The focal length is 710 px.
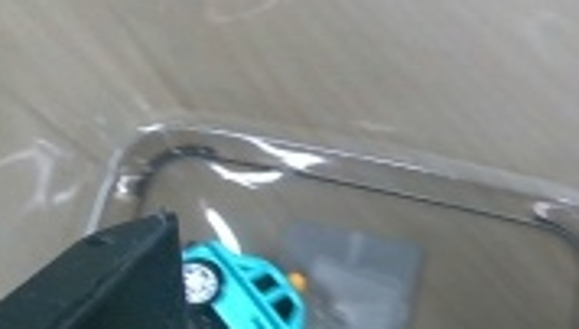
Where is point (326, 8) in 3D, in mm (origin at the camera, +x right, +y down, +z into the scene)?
(11, -41, 191)

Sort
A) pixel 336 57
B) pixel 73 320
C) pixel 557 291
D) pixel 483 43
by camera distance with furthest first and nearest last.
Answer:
pixel 557 291 > pixel 336 57 > pixel 483 43 > pixel 73 320

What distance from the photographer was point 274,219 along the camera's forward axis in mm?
269

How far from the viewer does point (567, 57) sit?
17.7 cm

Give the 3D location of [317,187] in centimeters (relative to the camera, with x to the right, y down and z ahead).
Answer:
(1.1, 0.9, 27.0)

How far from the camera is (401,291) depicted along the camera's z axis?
0.252m

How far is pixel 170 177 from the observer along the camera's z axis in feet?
0.922

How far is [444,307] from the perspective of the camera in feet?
0.812

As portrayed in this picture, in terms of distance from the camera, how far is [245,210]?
0.272m

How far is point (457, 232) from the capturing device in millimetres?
255

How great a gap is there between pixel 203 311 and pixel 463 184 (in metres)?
0.105

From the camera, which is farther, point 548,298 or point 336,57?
point 548,298

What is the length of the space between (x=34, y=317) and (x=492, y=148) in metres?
0.202

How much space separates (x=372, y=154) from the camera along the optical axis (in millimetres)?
270

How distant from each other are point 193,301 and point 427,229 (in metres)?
0.089

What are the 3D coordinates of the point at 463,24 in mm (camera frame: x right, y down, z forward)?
(45, -36, 179)

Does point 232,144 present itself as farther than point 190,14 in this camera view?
Yes

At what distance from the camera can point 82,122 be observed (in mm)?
295

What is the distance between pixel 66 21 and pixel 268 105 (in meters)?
0.071

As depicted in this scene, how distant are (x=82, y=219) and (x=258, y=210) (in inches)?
2.57

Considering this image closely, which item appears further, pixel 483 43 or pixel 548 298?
pixel 548 298

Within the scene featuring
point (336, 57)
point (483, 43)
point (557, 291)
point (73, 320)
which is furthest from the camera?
point (557, 291)

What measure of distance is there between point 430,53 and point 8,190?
17.6 cm
